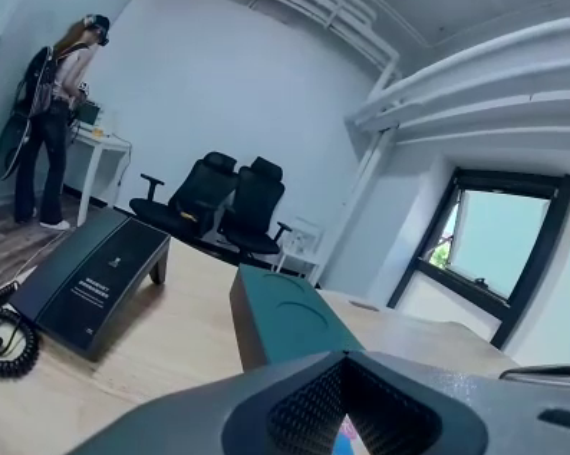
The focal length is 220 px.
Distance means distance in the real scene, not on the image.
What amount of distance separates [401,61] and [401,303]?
8.553 ft

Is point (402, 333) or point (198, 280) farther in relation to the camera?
point (402, 333)

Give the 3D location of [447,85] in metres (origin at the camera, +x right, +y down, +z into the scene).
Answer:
(1.085, -1.088, 1.139)

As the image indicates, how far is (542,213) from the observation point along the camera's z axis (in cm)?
76.0

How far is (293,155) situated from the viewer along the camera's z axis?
7.711ft

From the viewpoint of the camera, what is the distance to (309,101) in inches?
88.18

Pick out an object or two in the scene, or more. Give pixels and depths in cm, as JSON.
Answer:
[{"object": "container", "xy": [286, 315], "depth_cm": 30.0}]

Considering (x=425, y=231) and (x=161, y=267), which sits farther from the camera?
(x=425, y=231)

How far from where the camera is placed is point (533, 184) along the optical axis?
77.4 cm

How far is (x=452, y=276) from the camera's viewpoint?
1168mm

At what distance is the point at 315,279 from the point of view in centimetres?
222.5

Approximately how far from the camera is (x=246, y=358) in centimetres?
25.5

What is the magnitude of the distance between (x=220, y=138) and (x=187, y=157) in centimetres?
37.6

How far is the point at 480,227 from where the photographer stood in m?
1.245

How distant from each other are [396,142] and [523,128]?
136.6 centimetres

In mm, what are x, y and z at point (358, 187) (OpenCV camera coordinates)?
(701, -409, 2035)

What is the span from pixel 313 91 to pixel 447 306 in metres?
2.478

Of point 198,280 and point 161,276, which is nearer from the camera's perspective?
point 161,276
